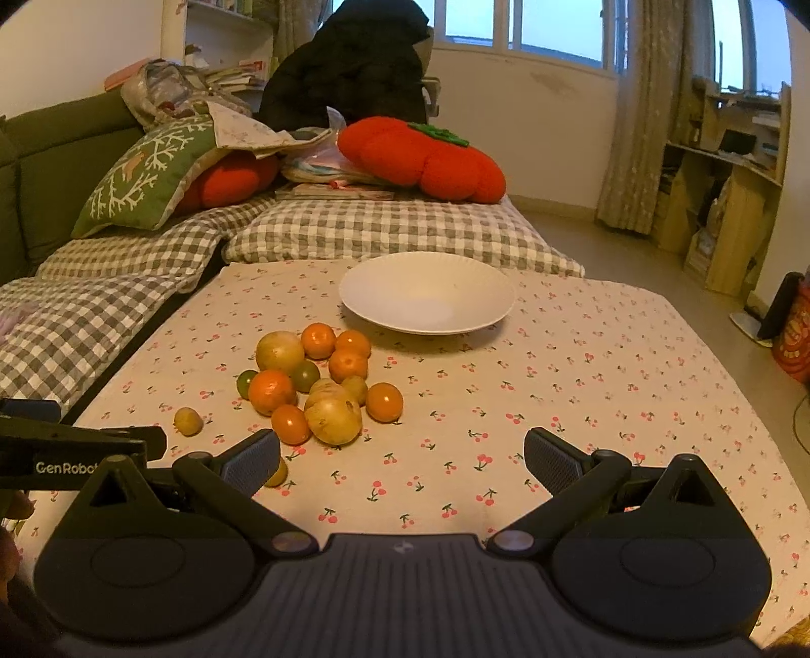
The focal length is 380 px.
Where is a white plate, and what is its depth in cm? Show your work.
Position in the image: (429, 293)
Edges: (339, 289), (514, 296)
Size in pixels = √((514 − 339)² + (296 − 289)²) = 175 px
True size ≈ 20.6 cm
Depth = focal length × true size / size in pixels = 380 × 20.6 / 175 = 44.7 cm
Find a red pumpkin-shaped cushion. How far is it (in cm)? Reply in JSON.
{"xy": [403, 154], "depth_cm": 62.1}
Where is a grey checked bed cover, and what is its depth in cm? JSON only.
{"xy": [496, 236], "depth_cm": 58.5}
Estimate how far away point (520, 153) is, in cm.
210.2
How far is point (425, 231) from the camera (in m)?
0.59
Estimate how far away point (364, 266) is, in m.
0.49
